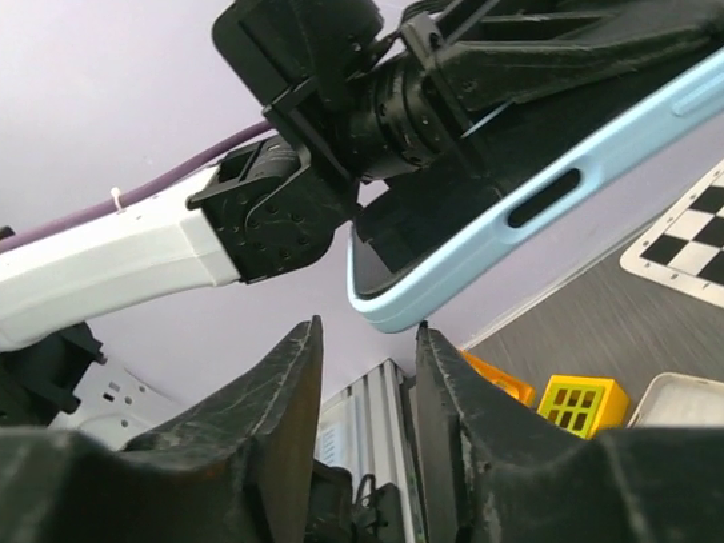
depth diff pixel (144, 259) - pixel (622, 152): 20.4cm
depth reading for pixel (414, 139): 25.2cm
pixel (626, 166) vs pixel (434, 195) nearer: pixel (626, 166)
